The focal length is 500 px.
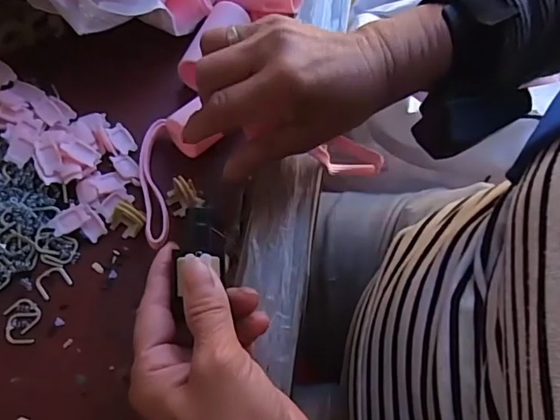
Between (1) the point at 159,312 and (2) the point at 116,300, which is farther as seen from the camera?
(2) the point at 116,300

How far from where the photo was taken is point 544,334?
17.6cm

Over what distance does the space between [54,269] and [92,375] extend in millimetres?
71

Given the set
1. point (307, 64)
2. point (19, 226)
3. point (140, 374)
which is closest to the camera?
point (140, 374)

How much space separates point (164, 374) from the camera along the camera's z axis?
207 millimetres

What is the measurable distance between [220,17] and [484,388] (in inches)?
11.69

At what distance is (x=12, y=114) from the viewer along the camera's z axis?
322 mm

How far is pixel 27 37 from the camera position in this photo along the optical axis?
0.357 metres

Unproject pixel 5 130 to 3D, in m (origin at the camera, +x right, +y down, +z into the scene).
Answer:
(-0.182, -0.053, 0.320)

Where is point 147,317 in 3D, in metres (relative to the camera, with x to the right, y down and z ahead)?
(-0.062, 0.050, 0.225)

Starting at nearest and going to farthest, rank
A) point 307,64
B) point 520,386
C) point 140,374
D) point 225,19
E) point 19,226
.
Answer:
point 520,386, point 140,374, point 307,64, point 19,226, point 225,19

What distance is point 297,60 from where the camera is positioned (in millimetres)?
261

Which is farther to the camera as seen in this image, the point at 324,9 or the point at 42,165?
the point at 324,9

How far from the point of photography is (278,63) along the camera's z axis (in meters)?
0.257

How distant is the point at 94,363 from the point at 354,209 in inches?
10.50

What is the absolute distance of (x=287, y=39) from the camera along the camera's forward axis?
26.4cm

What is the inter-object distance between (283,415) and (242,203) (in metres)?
0.167

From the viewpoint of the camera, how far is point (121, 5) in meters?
0.330

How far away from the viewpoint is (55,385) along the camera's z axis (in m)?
0.269

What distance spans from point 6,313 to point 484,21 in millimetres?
317

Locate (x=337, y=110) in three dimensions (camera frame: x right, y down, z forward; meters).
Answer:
(0.031, -0.054, 0.286)

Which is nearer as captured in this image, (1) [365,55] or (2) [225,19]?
(1) [365,55]

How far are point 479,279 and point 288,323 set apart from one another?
10.8cm
